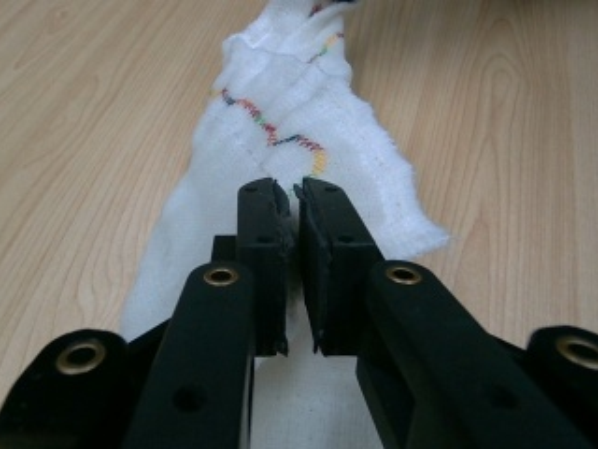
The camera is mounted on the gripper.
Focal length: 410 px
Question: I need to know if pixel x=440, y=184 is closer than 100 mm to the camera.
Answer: No

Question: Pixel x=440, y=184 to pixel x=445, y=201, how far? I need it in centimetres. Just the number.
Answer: 1

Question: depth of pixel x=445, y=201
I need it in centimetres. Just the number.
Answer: 20

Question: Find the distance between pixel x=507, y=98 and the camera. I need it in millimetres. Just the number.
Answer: 233

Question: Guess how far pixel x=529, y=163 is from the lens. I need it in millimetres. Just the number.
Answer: 209

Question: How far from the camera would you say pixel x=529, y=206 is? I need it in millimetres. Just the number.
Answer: 196

